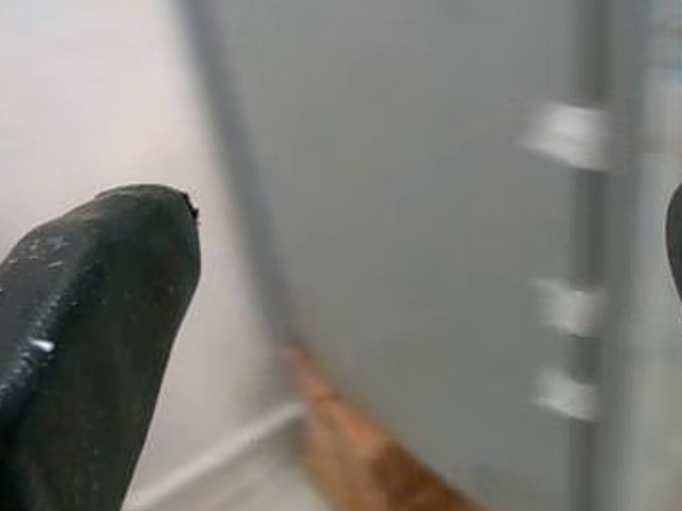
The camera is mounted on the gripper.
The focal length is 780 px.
what is distance of the point at (x=594, y=452) to the camera
Roughly is fine. approximately 538 millimetres
what is distance of the point at (x=58, y=316) to the camera
Roughly is fine. approximately 68 millimetres
what is distance of the point at (x=533, y=20) to the camera
Roughly is fine. approximately 380 millimetres
what is distance of the point at (x=389, y=462) to the camera
Roughly is fine. approximately 862 millimetres
what is distance of the point at (x=158, y=52) to the camera
Roughly is fine. approximately 770 millimetres
what is distance of the point at (x=313, y=353) to the camera
Roughly is fine. approximately 879 millimetres
How far away does the point at (x=598, y=404) sit from the point where this was shot? Roughly is fine. approximately 507 millimetres
Next, the distance between the point at (x=598, y=404) and the point at (x=158, y=52). Roughly is fine. approximately 528 millimetres
